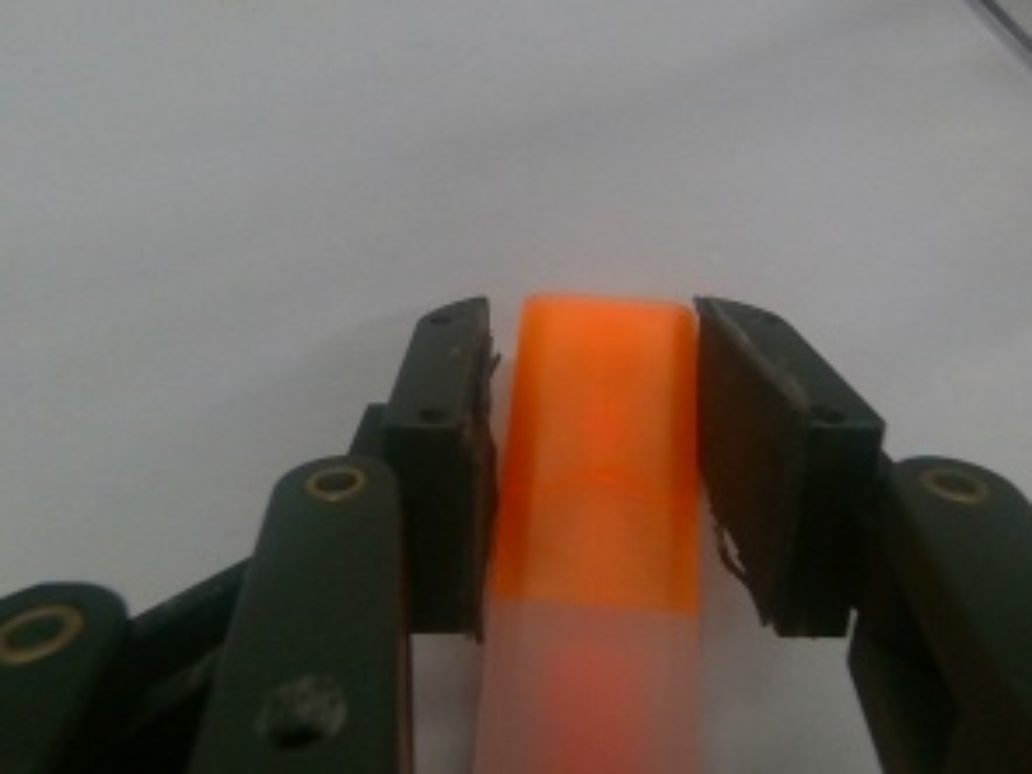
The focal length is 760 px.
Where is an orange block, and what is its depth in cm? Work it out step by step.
Position in the image: (606, 443)
Edge pixels: (495, 533), (701, 537)
Size in pixels = √((701 - 495)² + (537 - 533)²) = 206 px
Physical size ≈ 2.2 cm
Distance = focal length · physical size / size in pixels = 760 · 2.2 / 206 = 8.1 cm
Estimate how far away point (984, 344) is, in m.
0.117
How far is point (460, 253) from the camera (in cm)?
12.4
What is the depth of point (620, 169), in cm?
13.1
